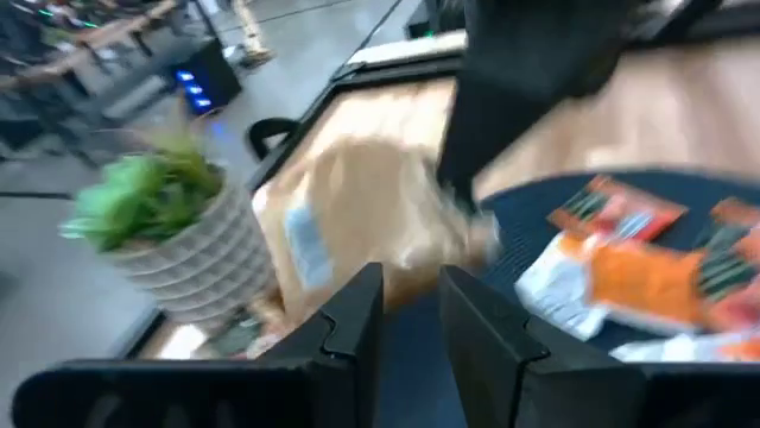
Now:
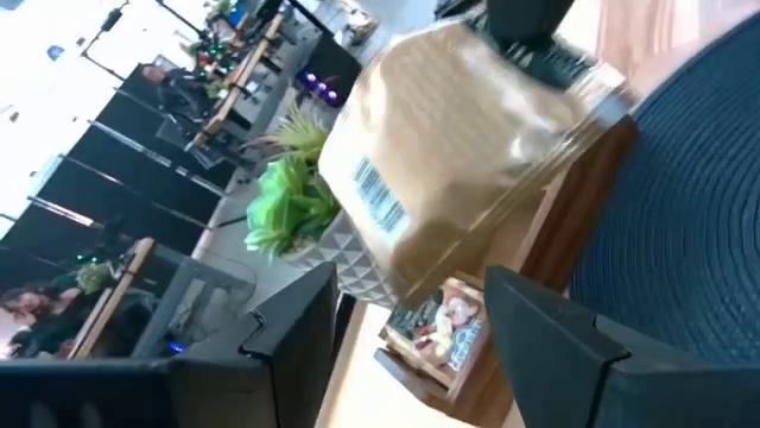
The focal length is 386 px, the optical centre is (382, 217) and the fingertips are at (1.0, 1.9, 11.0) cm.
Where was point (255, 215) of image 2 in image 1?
[91, 203]
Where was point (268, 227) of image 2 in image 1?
[105, 220]
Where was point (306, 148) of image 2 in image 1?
[175, 157]
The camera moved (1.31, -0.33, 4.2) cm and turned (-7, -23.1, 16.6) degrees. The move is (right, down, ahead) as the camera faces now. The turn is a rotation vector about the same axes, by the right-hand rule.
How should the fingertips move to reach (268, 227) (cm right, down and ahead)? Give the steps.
In image 1: (105, 220)
Lens distortion: small, but the shift is too small to rely on once the turn is undone
Estimated depth ~ 32.7 cm
Right of the camera = (x - centre x) * depth / focal length = (268 - 382) * 32.7 / 386 = -9.7 cm
Down from the camera = (y - centre y) * depth / focal length = (227 - 217) * 32.7 / 386 = 0.8 cm
From the fingertips = (right, down, depth) - fingertips = (-9.7, 0.8, 32.7) - (1.0, 1.9, 11.0) = (-10.7, -1.1, 21.7) cm
Between the fingers? no
